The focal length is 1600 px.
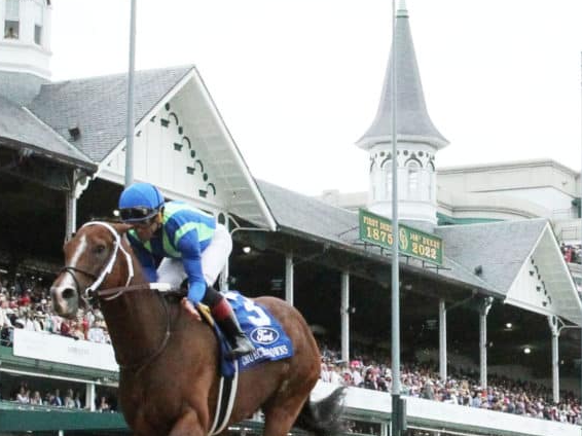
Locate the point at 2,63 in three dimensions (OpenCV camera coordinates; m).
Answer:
(-7.21, -3.87, 39.77)

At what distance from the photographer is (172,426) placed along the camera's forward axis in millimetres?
9646

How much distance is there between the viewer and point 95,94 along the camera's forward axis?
3713cm

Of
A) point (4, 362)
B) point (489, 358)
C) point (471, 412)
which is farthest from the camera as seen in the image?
point (489, 358)

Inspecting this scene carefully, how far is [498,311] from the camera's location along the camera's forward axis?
2110 inches

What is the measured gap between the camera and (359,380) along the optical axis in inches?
1606

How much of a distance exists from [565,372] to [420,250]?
24.3m

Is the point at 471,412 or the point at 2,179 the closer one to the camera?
the point at 2,179

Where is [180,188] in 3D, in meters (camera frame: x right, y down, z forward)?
(-2.52, -0.67, 36.51)

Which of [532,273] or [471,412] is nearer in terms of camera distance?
[471,412]

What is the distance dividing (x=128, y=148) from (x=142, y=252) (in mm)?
14856

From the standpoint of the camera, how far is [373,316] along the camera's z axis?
54.1 m

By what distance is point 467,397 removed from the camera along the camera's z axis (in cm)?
4512

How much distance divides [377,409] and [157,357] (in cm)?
3063

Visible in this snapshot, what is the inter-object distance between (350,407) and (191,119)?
7.88 meters

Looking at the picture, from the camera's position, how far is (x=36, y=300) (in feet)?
107

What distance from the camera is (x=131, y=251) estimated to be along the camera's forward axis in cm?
965

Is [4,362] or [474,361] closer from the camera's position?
[4,362]

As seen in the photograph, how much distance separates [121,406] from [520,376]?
57680mm

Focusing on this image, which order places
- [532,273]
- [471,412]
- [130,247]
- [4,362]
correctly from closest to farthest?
1. [130,247]
2. [4,362]
3. [471,412]
4. [532,273]

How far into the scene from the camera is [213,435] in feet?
35.6

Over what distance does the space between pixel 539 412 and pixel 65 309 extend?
1673 inches

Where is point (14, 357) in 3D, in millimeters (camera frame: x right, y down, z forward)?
(-4926, 2489, 28435)
